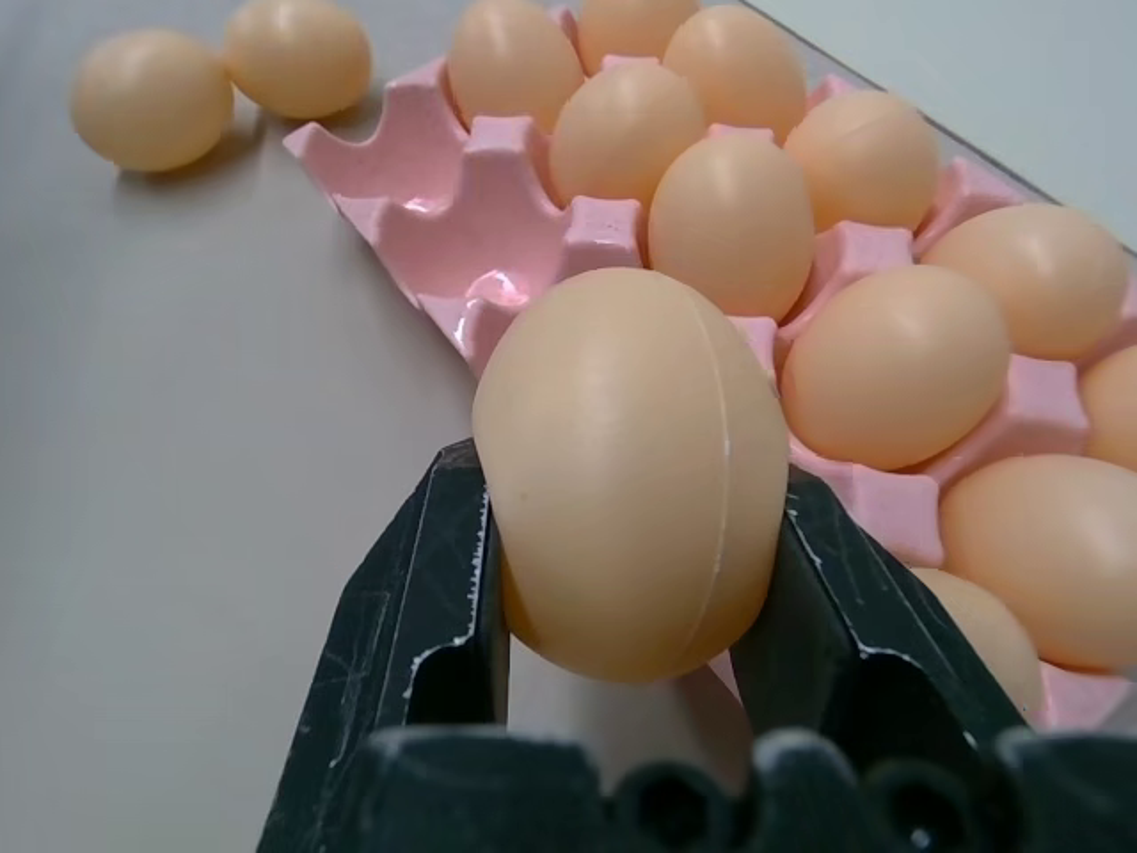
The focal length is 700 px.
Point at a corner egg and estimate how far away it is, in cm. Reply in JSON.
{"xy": [732, 221], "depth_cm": 16.2}
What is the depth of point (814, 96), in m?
0.21
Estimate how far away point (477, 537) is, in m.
0.07
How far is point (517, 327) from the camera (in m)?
0.08
